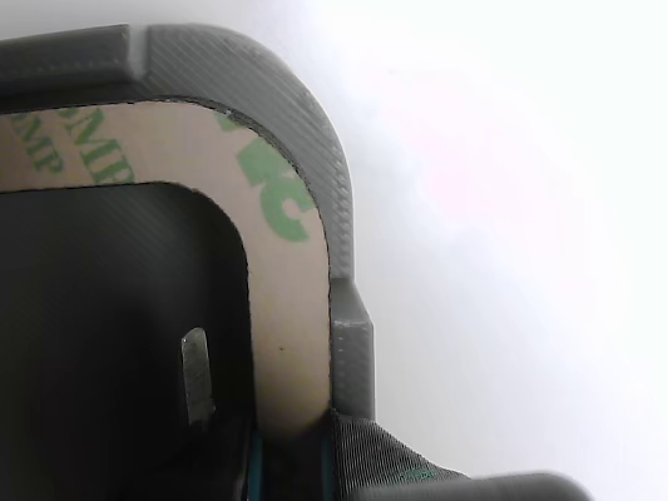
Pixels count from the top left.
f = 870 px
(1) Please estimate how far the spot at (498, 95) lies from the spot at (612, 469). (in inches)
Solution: The vector from the spot at (498, 95) to the spot at (612, 469) has a length of 4.2 in.
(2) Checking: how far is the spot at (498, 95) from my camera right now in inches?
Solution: The spot at (498, 95) appears at a camera distance of 7.6 in.
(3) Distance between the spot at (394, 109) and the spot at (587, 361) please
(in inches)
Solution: distance from the spot at (394, 109) to the spot at (587, 361) is roughly 3.2 in
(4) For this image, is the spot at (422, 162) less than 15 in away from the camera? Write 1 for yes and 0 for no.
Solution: 1
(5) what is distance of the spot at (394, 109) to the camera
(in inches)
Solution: The spot at (394, 109) appears at a camera distance of 7.5 in.
